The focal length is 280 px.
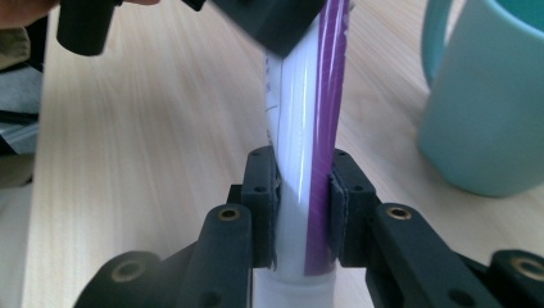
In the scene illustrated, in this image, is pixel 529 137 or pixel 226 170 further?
pixel 226 170

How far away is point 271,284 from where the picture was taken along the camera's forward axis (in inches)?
3.46

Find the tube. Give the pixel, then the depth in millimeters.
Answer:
(308, 121), 82 millimeters

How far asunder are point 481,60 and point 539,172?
6.8cm

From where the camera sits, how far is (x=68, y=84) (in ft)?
0.872

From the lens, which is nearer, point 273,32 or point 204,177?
point 273,32

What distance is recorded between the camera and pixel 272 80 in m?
0.086

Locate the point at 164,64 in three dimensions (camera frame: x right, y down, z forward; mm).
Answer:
(-101, -85, 265)

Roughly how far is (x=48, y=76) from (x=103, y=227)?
19.7cm

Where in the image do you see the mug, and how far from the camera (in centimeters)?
(493, 109), 11.7 centimeters

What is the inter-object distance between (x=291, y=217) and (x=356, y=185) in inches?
0.84

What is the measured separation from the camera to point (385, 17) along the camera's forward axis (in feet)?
0.867

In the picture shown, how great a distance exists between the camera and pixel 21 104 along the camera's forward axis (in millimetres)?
1149

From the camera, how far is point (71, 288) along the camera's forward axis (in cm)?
15.9

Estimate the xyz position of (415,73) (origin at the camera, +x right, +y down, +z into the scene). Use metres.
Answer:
(0.114, -0.064, 0.221)

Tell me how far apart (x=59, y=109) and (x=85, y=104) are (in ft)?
0.078

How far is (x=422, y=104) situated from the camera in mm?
203

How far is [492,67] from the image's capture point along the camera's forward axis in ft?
0.354

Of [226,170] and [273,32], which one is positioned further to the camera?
[226,170]
